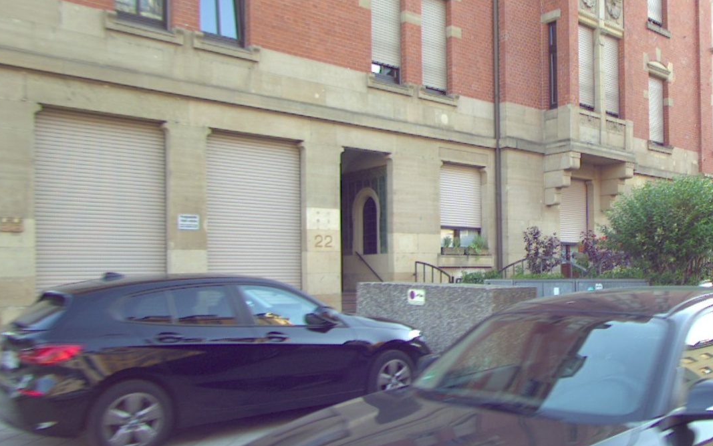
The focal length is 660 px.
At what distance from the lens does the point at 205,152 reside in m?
11.9

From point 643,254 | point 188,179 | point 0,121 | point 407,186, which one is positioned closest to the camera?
point 643,254

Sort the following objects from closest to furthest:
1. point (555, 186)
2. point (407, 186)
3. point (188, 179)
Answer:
point (188, 179)
point (407, 186)
point (555, 186)

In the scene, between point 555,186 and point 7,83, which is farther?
point 555,186

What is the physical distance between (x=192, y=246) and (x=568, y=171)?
30.1 feet

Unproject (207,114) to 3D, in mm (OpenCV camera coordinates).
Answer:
(-2446, -1737, 11708)

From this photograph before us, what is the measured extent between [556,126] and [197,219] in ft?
29.8

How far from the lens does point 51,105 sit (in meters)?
10.5

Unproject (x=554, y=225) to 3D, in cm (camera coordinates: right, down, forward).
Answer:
(504, 5, 1635)

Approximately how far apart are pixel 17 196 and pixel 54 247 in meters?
0.88

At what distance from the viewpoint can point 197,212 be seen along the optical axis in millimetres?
11466

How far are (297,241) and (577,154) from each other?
23.9 ft

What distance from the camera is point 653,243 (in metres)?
9.00

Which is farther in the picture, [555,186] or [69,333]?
[555,186]

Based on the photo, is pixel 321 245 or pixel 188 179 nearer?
pixel 188 179

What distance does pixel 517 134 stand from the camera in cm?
1572

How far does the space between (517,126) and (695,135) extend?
33.3 ft

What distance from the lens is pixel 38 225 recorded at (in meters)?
10.4

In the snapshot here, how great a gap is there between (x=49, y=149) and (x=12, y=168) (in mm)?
649

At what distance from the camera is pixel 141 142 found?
11.3 meters

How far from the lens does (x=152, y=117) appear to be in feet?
36.9

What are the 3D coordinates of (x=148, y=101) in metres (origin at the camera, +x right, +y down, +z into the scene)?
(-3.24, -1.84, 11.19)

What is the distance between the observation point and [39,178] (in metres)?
10.4
